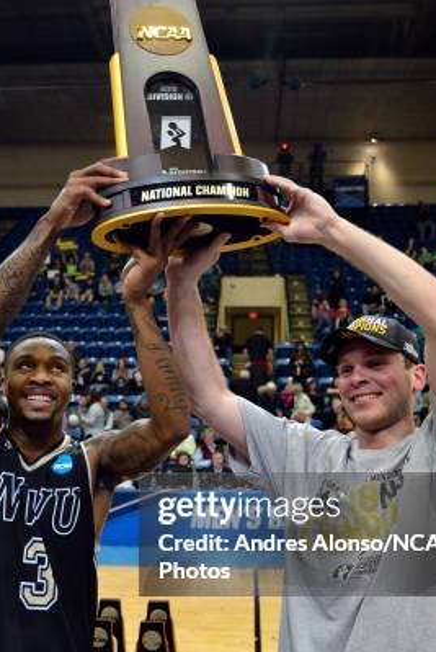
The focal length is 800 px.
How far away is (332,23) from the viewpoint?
16179 mm

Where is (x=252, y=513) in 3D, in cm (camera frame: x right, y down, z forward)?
(20, 109, 459)

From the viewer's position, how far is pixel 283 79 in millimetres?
17144

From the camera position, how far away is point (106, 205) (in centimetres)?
198

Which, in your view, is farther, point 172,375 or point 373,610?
point 172,375

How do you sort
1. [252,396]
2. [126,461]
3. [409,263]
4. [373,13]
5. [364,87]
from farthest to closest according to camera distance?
[364,87]
[373,13]
[252,396]
[126,461]
[409,263]

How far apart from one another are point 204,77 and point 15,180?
813 inches

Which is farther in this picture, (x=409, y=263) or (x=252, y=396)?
(x=252, y=396)

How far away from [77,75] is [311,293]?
22.7 ft

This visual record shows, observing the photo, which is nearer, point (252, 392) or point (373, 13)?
point (252, 392)

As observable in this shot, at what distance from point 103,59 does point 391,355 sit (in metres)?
16.8

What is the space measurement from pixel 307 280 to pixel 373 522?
55.3 feet

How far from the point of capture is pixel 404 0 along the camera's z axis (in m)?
14.7

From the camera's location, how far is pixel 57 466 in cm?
206

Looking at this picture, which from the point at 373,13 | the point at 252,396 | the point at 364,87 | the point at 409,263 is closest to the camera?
the point at 409,263

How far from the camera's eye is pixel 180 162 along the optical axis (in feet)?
7.09

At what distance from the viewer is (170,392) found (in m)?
2.11

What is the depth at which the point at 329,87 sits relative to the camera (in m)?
18.0

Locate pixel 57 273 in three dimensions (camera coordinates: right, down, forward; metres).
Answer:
(-3.47, -1.12, 17.40)

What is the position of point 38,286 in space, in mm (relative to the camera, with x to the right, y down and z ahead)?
(-4019, -870, 17960)

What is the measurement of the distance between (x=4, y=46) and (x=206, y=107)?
54.0 ft

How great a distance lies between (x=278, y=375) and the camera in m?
13.6

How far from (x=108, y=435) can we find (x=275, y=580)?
330 cm
